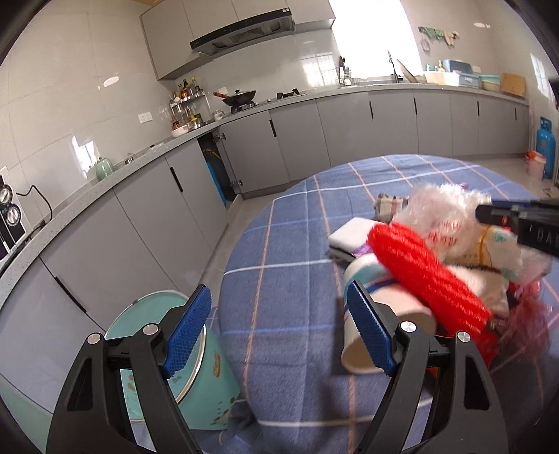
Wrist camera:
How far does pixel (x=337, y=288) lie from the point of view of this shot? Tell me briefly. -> The depth at pixel (x=337, y=288) is 22 cm.
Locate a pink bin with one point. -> No pink bin in view, so I can't say.
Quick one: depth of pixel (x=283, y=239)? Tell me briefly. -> Looking through the camera, pixel (x=283, y=239) is about 32 cm away.
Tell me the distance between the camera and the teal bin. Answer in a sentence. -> From the viewpoint of this photo, the teal bin is 18 cm away.
